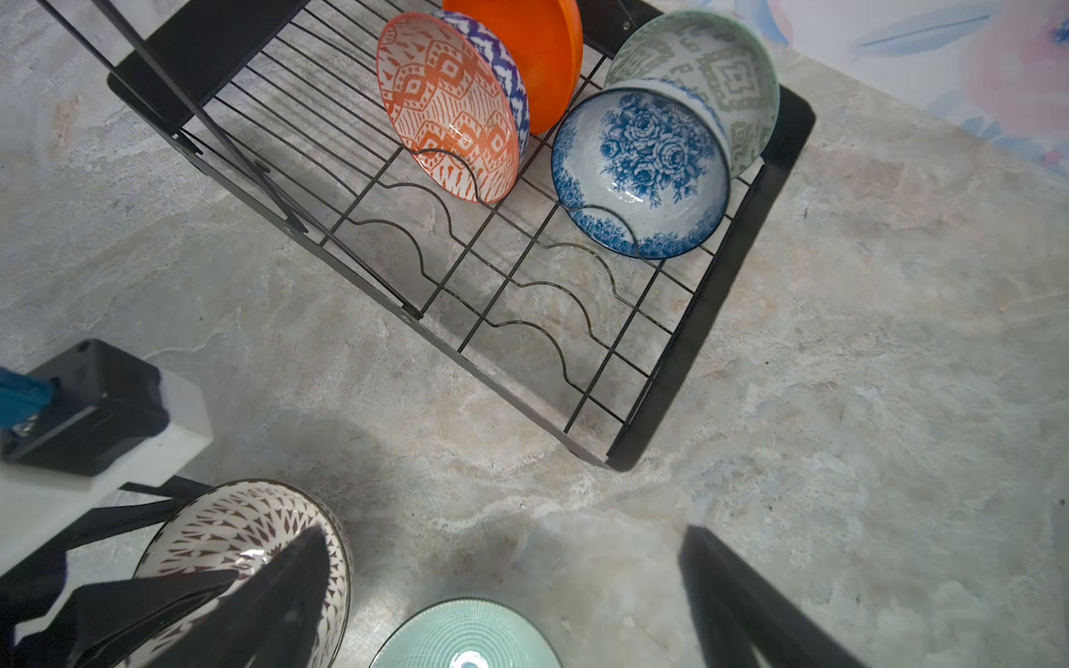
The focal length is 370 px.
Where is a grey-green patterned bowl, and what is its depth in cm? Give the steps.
Position in the image: (692, 47)
Endpoints: (639, 29), (774, 126)
Apparent size = √((774 - 639)² + (126 - 29)²) = 166 px
Actual size ≈ 10.5 cm
Depth = focal length · actual size / apparent size = 370 · 10.5 / 166 = 23.4 cm
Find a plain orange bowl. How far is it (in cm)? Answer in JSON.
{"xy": [536, 26], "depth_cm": 25.7}
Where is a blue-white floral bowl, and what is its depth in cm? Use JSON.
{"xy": [640, 161], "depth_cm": 27.8}
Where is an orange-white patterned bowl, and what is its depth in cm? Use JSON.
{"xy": [443, 96], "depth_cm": 28.5}
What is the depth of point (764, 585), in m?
0.071
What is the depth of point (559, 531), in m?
0.263
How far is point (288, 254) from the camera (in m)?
0.297
